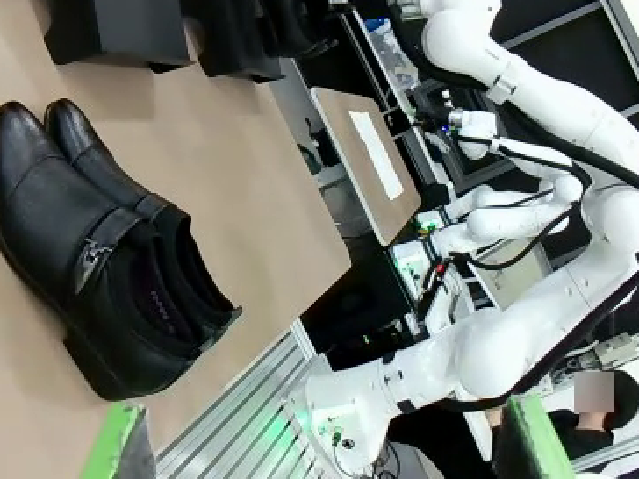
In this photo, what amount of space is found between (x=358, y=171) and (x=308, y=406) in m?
1.187

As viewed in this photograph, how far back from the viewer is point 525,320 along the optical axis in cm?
99.1

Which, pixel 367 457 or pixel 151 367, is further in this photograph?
pixel 367 457

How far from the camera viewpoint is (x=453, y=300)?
102.58 inches

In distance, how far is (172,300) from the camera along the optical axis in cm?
50.8

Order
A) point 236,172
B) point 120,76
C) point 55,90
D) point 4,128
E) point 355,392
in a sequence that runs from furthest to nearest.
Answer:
point 355,392
point 236,172
point 120,76
point 55,90
point 4,128

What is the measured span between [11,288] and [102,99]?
309 millimetres

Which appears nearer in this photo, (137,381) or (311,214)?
(137,381)

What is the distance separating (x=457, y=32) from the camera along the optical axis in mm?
915

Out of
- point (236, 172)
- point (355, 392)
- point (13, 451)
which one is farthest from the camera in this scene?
point (355, 392)

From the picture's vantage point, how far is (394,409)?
1.091m

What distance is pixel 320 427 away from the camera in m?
1.086

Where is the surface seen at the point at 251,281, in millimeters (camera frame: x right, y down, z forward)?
(-91, 57, 853)

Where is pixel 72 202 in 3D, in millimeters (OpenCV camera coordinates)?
(-196, -29, 481)

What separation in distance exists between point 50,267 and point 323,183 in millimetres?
1743

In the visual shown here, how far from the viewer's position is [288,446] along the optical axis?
101.7 centimetres

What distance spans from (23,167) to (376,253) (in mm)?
1676

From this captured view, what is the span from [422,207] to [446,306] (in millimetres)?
816

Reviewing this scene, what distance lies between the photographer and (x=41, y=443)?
0.420 metres

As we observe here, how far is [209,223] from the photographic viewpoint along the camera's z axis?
0.813 metres

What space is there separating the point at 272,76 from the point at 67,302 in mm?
787

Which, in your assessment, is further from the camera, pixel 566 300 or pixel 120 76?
pixel 566 300

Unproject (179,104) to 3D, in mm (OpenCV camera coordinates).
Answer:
(-198, -191, 875)
